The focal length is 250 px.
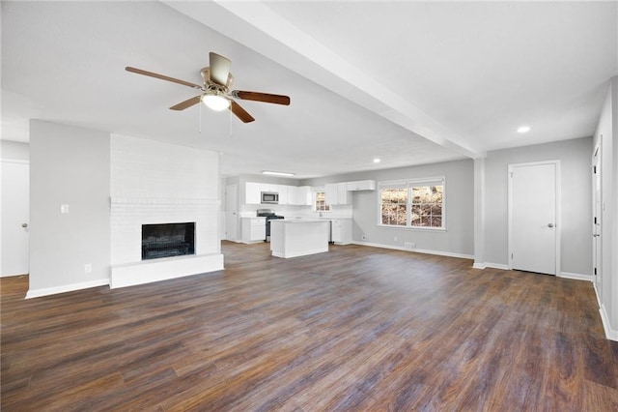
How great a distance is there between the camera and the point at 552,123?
12.0 feet

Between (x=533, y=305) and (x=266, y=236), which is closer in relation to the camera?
(x=533, y=305)

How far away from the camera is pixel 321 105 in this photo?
121 inches

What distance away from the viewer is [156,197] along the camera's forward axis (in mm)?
4727

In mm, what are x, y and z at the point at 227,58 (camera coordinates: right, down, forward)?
(-658, -1187, 2043)

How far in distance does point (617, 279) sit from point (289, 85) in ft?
11.9

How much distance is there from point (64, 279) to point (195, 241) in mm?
1984

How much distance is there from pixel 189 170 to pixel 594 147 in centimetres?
709

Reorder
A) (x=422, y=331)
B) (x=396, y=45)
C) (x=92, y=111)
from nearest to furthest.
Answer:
(x=396, y=45)
(x=422, y=331)
(x=92, y=111)

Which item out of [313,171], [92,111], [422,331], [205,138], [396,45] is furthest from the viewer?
[313,171]

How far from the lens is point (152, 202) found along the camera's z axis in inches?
183

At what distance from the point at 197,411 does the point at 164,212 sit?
4.03 m

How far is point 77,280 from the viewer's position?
3.96 metres

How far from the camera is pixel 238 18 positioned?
141 centimetres

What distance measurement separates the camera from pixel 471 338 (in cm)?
246

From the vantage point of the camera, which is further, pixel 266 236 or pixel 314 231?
pixel 266 236

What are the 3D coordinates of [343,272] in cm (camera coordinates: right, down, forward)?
(67, 130, 496)

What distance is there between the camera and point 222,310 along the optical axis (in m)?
3.11

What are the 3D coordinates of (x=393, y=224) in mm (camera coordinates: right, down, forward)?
(2606, 581, 7816)

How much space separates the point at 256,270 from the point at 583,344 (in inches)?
180

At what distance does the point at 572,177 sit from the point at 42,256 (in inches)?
342

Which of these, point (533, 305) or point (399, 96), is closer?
point (399, 96)

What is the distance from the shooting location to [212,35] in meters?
1.80
